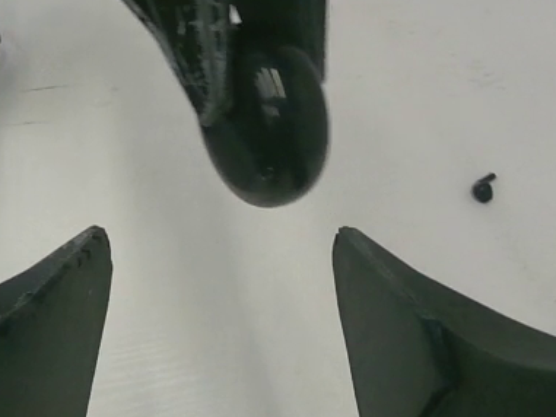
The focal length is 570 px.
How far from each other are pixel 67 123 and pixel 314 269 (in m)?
0.240

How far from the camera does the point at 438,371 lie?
0.084 meters

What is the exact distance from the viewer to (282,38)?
14.0 cm

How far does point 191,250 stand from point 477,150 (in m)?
0.259

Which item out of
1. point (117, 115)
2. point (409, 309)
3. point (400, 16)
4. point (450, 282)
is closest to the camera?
point (409, 309)

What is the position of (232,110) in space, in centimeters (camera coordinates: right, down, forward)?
(-1.1, -2.4, 13.8)

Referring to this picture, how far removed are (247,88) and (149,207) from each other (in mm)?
306

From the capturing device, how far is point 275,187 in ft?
0.467

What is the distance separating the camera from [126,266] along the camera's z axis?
396 mm

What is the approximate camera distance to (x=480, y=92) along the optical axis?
1.764 ft

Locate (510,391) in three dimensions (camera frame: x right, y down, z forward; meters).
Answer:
(0.025, 0.019, 0.064)

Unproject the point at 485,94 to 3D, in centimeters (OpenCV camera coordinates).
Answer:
(19.2, -10.7, 53.8)

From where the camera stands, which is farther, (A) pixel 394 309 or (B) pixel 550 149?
(B) pixel 550 149

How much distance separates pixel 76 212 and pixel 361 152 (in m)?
0.234

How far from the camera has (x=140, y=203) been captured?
42.7 cm

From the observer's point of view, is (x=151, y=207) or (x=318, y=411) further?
(x=151, y=207)

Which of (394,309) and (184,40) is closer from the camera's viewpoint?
(394,309)

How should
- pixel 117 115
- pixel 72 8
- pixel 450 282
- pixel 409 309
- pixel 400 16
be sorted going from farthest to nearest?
pixel 400 16
pixel 72 8
pixel 117 115
pixel 450 282
pixel 409 309

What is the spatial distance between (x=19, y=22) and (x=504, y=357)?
1.906 feet

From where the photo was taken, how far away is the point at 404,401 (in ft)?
0.324

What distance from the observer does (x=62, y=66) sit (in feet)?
1.656

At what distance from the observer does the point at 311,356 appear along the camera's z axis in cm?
37.4

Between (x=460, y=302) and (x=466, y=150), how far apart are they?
0.419m
